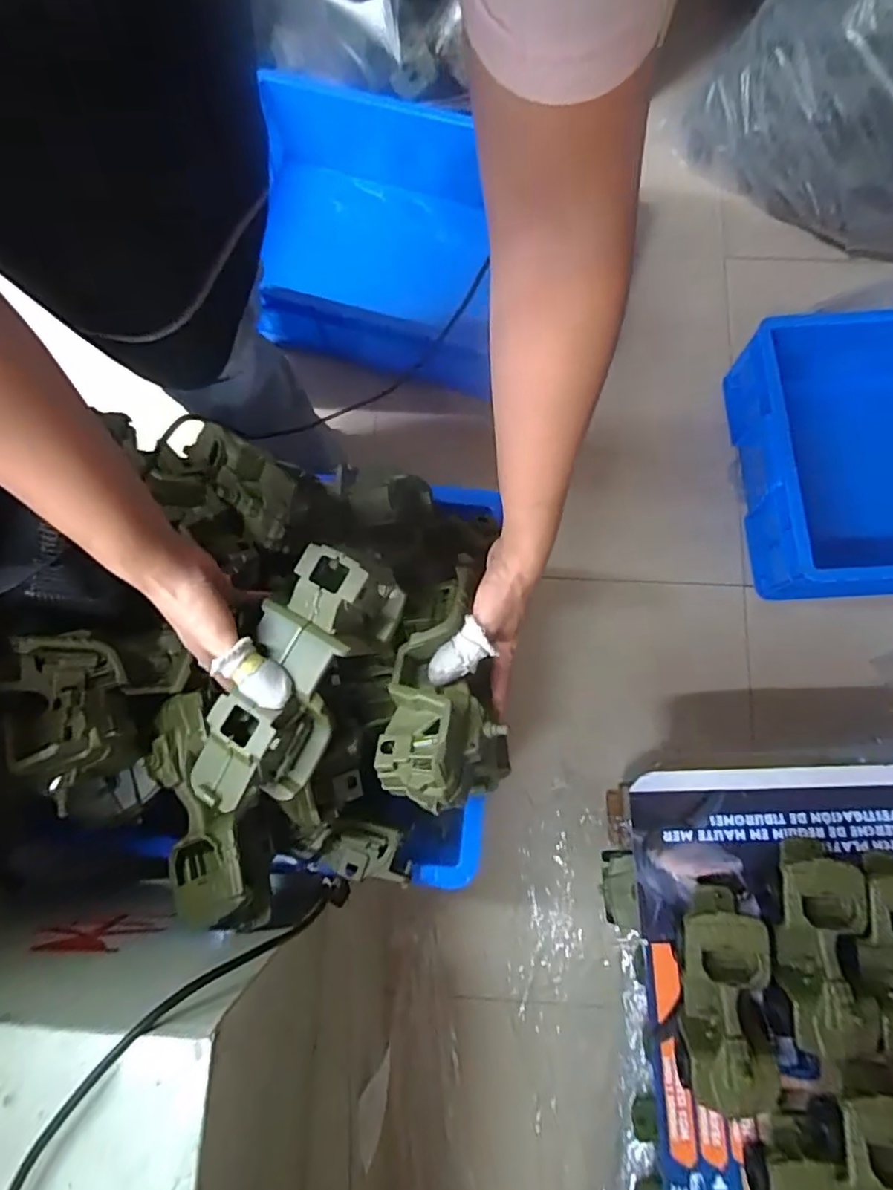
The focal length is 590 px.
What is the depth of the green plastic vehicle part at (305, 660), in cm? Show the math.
Opposite edges: (358, 562), (215, 811)
Physical size ≈ 19.6 cm
Apparent size = √((358 - 215)² + (811 - 562)²) = 287 px
Distance = focal length · physical size / apparent size = 590 · 19.6 / 287 = 40.3 cm
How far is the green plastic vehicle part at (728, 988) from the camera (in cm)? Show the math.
Opposite edges: (717, 886), (734, 1119)
Physical size ≈ 22.8 cm
Apparent size = √((734 - 717)² + (1119 - 886)²) = 234 px
Distance = focal length · physical size / apparent size = 590 · 22.8 / 234 = 57.5 cm
